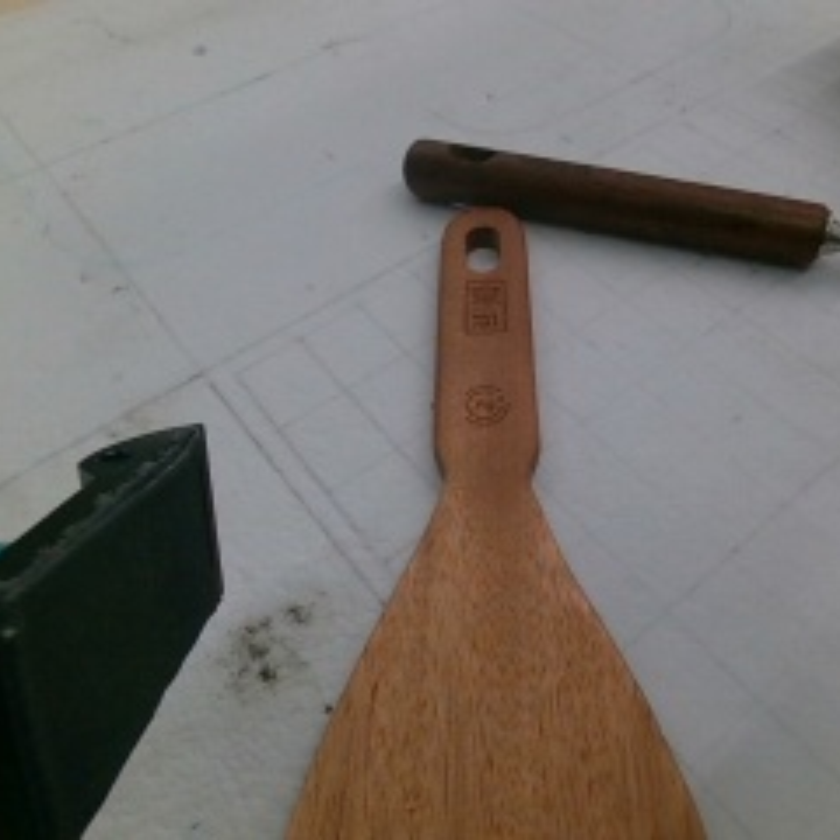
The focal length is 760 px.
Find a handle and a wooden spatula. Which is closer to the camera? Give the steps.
Handle: at (663, 211), depth ≈ 22.1 cm
Wooden spatula: at (495, 740), depth ≈ 13.6 cm
Comparison: 13.6 < 22.1
Closer: wooden spatula
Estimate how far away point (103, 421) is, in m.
0.192
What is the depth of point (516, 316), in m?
0.198
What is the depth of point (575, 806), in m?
0.129
